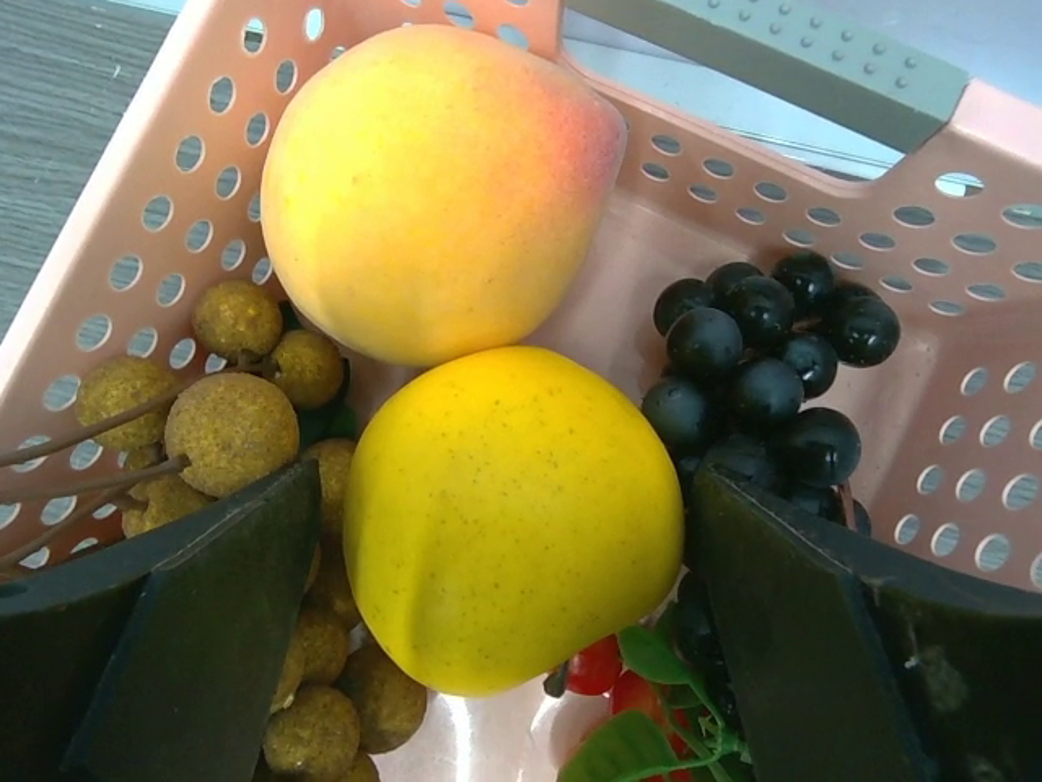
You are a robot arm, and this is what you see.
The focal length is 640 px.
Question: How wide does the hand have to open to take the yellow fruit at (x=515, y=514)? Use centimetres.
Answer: 7

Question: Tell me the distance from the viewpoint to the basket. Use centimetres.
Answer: 14

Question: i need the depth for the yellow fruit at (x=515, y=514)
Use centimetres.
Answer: 12

